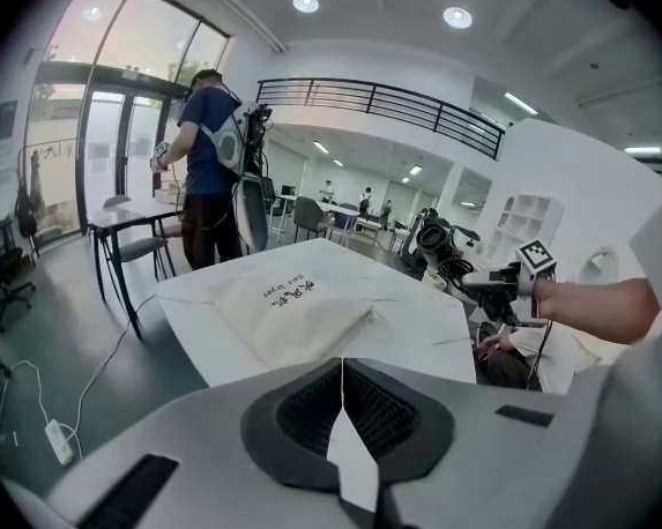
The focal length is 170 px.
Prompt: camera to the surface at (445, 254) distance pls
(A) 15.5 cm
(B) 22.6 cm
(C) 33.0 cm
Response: C

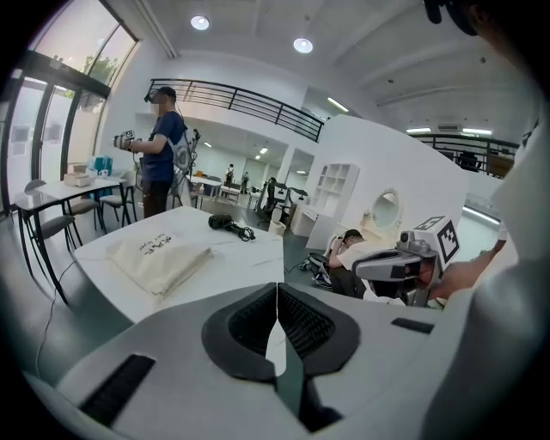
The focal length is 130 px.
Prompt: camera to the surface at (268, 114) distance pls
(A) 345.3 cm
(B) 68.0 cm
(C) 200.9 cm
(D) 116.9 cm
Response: A

